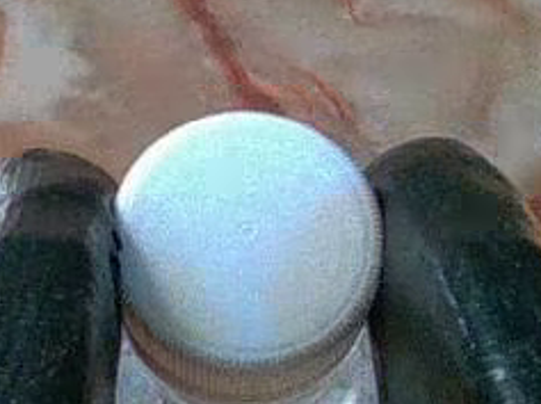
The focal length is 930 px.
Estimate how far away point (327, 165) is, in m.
0.094
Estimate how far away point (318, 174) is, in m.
0.093
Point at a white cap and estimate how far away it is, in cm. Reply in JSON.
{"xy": [247, 215], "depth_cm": 9.2}
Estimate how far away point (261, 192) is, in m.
0.093
